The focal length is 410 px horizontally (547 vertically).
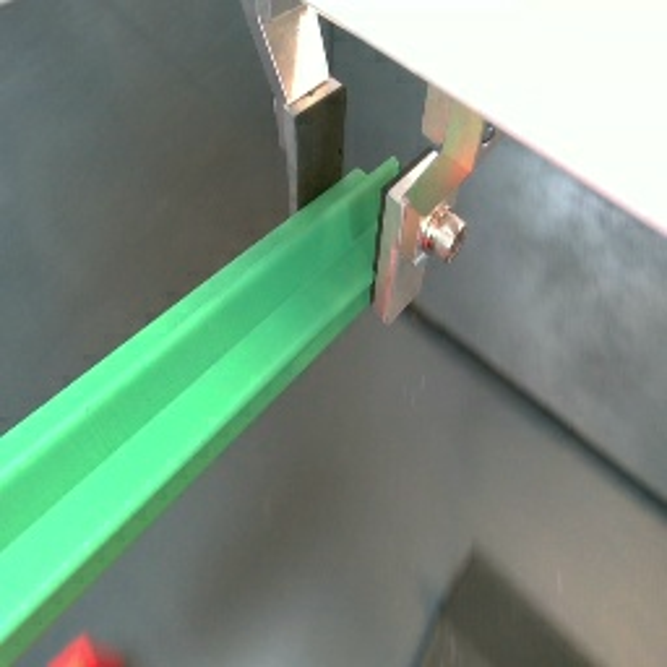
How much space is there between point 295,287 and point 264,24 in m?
0.062

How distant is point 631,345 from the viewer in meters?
0.287

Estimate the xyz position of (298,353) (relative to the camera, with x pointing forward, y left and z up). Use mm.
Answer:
(128, 8, -4)

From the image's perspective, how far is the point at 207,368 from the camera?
0.401 ft

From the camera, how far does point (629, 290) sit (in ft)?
0.943

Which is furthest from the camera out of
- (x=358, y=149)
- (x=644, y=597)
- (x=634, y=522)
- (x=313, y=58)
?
(x=358, y=149)

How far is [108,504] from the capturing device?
0.103 meters

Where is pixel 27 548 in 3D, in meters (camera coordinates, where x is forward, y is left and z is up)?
(0.097, 0.072, -0.038)

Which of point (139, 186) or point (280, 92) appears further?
point (139, 186)

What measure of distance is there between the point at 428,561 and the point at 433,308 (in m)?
0.151

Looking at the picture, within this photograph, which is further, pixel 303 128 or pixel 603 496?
pixel 603 496

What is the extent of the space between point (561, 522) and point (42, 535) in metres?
0.300

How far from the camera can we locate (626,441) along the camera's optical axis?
28.8 centimetres

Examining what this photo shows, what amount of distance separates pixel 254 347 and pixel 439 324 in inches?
9.63

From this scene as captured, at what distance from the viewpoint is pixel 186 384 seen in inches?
4.69

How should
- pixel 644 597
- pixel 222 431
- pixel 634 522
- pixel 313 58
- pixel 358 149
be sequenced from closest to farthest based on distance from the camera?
pixel 222 431, pixel 313 58, pixel 644 597, pixel 634 522, pixel 358 149

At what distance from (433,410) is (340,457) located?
3.12 inches

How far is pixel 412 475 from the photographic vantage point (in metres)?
0.290

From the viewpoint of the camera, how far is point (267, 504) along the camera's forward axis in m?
0.276

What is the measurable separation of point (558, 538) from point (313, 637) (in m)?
0.171

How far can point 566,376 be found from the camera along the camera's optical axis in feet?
0.994

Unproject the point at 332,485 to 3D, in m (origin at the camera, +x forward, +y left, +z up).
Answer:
(0.284, -0.005, -0.078)
